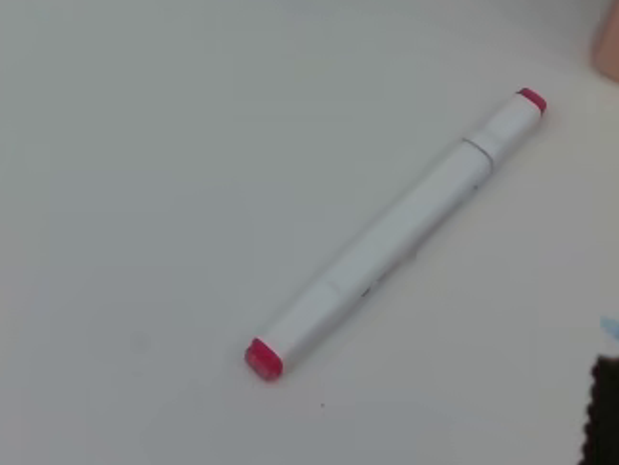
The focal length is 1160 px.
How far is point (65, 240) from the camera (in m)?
0.40
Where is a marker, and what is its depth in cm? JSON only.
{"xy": [407, 222], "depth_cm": 38.6}
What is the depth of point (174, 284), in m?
0.39
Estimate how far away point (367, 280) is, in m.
0.38
